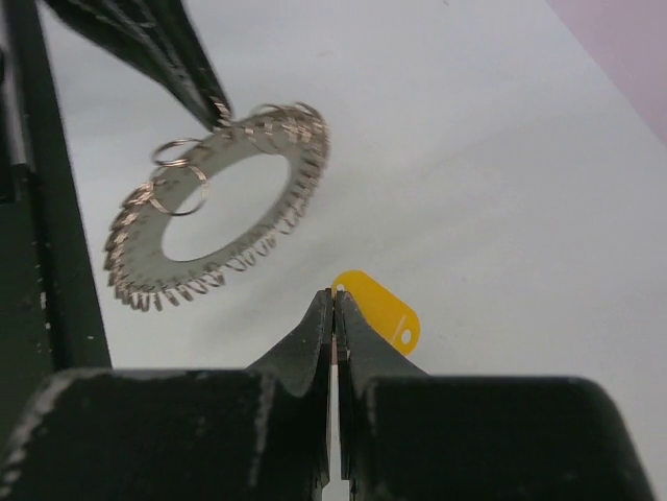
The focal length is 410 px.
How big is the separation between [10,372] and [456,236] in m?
0.427

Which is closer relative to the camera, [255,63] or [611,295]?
[611,295]

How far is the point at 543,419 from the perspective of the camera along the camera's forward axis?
0.032 m

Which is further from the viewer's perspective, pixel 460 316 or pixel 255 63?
pixel 255 63

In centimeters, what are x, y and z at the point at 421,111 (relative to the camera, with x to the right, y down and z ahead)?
(10.5, -17.8, 51.1)

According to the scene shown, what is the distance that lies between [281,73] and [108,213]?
0.861 feet

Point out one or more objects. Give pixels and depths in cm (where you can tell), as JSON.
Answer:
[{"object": "yellow key", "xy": [380, 307], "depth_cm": 17.0}, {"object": "keyring", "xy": [241, 141]}]

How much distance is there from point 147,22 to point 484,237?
38.6cm

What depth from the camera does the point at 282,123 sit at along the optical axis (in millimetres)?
208

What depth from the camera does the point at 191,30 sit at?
153 mm

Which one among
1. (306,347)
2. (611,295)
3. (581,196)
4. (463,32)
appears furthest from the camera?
(463,32)

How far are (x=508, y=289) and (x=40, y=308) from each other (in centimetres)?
44.4

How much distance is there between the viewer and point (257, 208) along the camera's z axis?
0.422 meters

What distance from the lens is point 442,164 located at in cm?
48.1

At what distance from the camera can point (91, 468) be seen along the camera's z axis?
30mm

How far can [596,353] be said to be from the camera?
410mm

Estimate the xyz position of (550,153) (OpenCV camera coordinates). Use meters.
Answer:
(0.269, -0.125, 0.511)

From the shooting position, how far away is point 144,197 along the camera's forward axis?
0.181 metres
